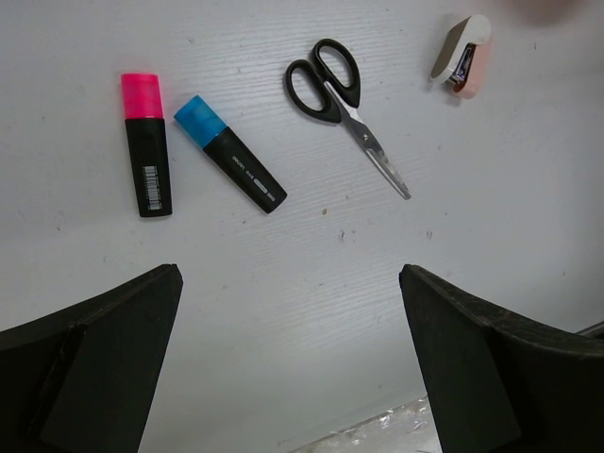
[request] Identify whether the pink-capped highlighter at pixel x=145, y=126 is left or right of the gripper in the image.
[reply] left
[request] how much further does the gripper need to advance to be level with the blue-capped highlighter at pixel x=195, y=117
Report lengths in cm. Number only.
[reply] 16
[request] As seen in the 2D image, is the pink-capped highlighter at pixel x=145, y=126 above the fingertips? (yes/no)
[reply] yes
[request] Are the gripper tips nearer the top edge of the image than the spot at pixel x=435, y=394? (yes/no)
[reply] yes
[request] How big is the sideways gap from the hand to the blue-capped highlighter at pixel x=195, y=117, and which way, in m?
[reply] 0.08 left
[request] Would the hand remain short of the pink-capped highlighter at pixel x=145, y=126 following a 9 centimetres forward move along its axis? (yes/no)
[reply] yes
